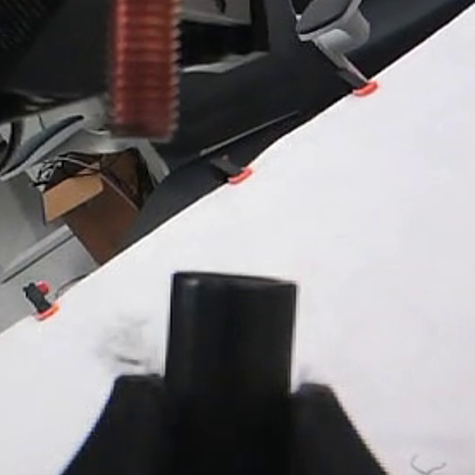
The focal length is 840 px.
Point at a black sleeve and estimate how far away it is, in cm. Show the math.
Pixel: (233, 398)
Opposite edges: (166, 403), (288, 411)
Size in pixels = √((288 - 166)² + (411 - 403)²) = 122 px
Physical size ≈ 1.6 cm
Depth = focal length · physical size / size in pixels = 840 · 1.6 / 122 = 11.0 cm
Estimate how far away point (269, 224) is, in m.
0.62
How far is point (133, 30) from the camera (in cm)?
10.3
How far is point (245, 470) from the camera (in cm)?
10.7
